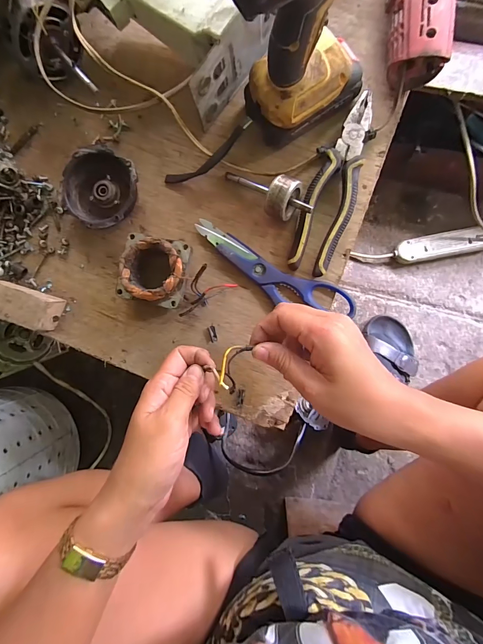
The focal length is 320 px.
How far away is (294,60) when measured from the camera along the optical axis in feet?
0.839

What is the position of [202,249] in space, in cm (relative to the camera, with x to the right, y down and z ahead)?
(-4.8, -8.8, 36.5)

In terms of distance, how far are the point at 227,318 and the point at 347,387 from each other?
0.555 feet

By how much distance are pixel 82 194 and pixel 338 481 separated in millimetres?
698

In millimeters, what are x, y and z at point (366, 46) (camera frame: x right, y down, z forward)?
(140, -313, 341)

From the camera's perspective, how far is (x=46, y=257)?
377mm

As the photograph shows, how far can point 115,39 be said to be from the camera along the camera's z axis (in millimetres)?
359

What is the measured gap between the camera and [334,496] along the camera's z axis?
69.1 centimetres

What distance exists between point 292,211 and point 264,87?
0.408 ft

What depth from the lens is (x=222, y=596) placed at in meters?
0.369

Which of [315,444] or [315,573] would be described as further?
[315,444]

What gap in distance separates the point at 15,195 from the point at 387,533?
591 millimetres

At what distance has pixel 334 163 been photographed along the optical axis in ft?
1.071

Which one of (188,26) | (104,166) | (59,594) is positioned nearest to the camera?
(59,594)

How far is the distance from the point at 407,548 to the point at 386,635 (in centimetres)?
17.0

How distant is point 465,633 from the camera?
0.868 feet

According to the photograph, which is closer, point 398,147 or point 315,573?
point 315,573

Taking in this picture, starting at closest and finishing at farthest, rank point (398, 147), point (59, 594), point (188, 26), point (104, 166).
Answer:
point (59, 594) → point (188, 26) → point (104, 166) → point (398, 147)

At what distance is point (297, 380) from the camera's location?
9.62 inches

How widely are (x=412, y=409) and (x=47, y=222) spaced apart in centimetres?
43.0

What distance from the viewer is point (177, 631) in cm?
32.7

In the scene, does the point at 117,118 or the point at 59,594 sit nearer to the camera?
the point at 59,594

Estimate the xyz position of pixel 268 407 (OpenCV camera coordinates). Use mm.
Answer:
(29, 93, 368)
